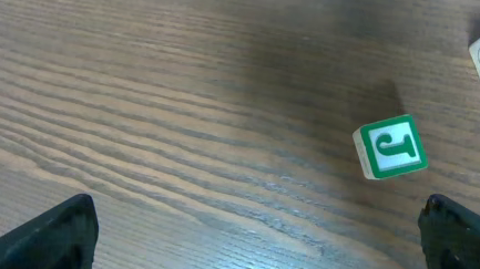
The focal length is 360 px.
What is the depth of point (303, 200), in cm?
22.4
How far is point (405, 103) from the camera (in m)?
0.229
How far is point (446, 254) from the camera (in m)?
0.080
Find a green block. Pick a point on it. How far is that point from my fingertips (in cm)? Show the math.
Where the fingertips would meet: pixel (251, 216), depth ≈ 9.5 cm
Green block: pixel (387, 138), depth ≈ 19.7 cm
Ahead = object depth - fingertip depth = 19.7 - 9.5 = 10.2 cm
Right of the fingertips ≈ 7.3 cm
Down from the fingertips ≈ -0.6 cm
Distance = sqrt(ahead^2 + right^2 + down^2) = sqrt(10.2^2 + 7.3^2 + (-0.6)^2) = 12.6 cm
